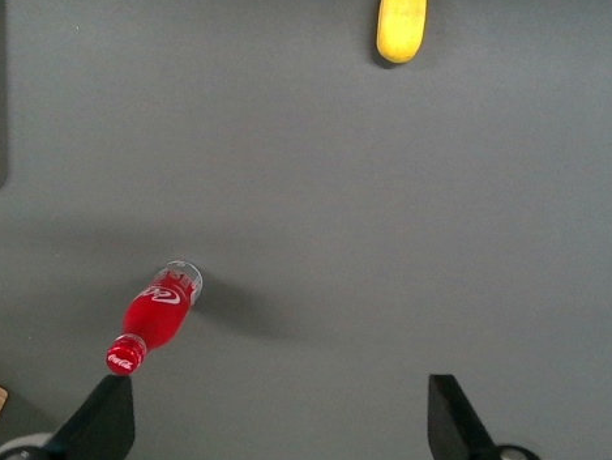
Query: How far back from the lens is the point at x=437, y=22?
Result: around 527 mm
Query: What's the range from the camera to the point at x=581, y=248?
Result: around 591 mm
Query: I want to know how far the point at x=107, y=386 is from the camera.
Result: around 135 mm
Query: Q: distance between the point at x=309, y=443 and the point at x=358, y=292?
Result: around 214 mm
Query: Using depth, how far is the point at x=437, y=22 from the point at x=476, y=401?
Result: around 457 mm
Query: Quick check: how far is the point at x=107, y=386 from the point at x=581, y=248?
Result: around 592 mm
Query: Could you estimate how far the point at x=309, y=443 is from the camera?
Result: around 652 mm
Query: Compute the depth of the point at x=373, y=192 in camera coordinates.
Result: around 572 mm
